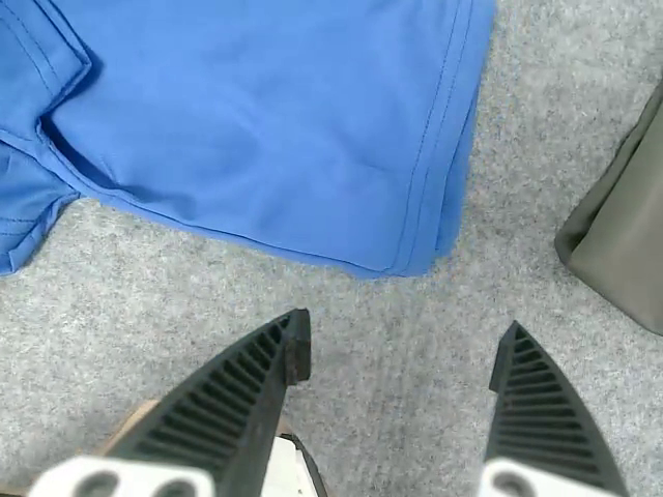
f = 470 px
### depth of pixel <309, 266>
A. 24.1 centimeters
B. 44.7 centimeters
A.

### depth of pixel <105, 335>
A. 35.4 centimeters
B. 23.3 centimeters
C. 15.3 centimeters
B.

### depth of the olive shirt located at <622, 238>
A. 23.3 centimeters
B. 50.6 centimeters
A.

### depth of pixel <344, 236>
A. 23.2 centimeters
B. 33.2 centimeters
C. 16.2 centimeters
A.

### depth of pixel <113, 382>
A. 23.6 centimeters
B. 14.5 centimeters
A.

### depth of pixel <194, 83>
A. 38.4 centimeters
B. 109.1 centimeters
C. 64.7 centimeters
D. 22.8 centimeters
D.

